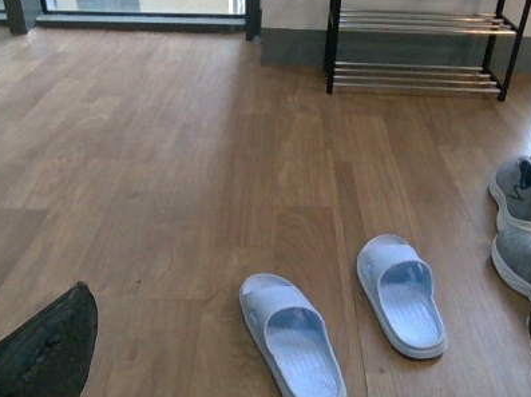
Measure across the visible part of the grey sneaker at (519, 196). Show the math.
Real size: about 12.6 cm
Edge pixels: (518, 228), (522, 157)
Size in the image = sqrt((522 - 518)^2 + (228 - 157)^2) = 71 px
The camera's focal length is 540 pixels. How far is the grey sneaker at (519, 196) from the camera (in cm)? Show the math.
Depth = focal length * real size / size in the image = 540 * 12.6 / 71 = 95.8 cm
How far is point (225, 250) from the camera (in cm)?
88.3
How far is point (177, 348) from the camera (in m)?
0.718
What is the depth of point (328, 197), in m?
1.022
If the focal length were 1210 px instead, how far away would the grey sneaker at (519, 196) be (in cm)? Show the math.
Depth = focal length * real size / size in the image = 1210 * 12.6 / 71 = 214.7 cm
